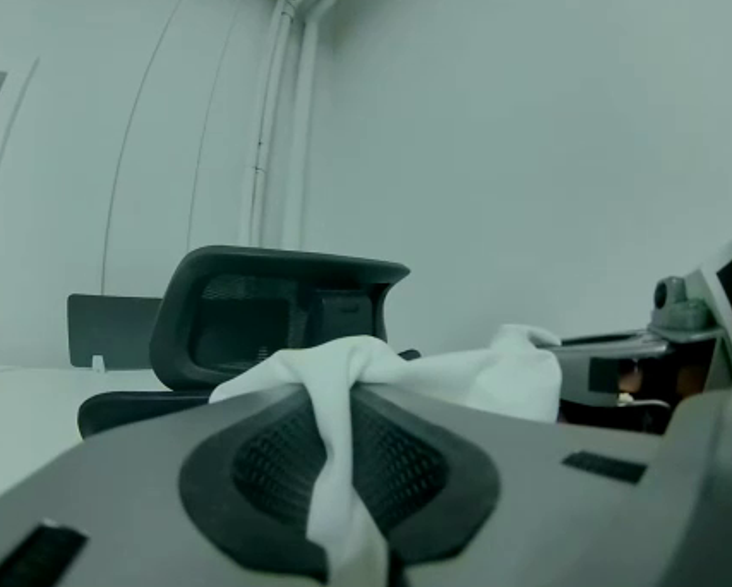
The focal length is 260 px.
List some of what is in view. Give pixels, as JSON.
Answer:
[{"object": "chair", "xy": [283, 316]}, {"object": "white cloth", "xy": [342, 460]}]

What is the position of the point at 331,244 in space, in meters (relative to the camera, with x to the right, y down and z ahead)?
(-0.170, -0.243, 1.265)

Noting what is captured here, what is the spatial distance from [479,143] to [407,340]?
0.75 meters

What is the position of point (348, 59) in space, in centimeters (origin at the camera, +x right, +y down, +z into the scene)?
(-6.3, -137.2, 115.7)

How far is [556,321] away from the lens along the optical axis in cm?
65.8

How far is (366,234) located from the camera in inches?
44.14

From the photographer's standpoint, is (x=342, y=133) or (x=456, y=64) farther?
(x=342, y=133)

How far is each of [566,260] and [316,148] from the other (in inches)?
47.25

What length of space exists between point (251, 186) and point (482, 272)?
0.92 metres

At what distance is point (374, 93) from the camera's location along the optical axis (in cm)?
105.1

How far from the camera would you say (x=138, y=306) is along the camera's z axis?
644mm

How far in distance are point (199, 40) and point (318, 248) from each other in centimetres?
117.3

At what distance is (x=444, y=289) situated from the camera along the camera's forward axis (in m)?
0.89

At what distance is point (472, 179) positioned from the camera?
2.618ft

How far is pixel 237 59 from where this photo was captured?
822 mm

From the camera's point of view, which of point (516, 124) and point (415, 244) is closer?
point (516, 124)

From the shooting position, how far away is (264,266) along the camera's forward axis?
207 mm

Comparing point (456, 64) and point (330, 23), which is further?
point (330, 23)
